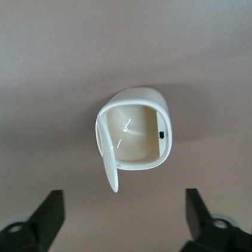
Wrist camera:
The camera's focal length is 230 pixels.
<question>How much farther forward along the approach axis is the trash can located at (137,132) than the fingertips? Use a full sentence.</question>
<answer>Along where the gripper points, the separation between its tips and the trash can located at (137,132) is 0.343 meters.</answer>
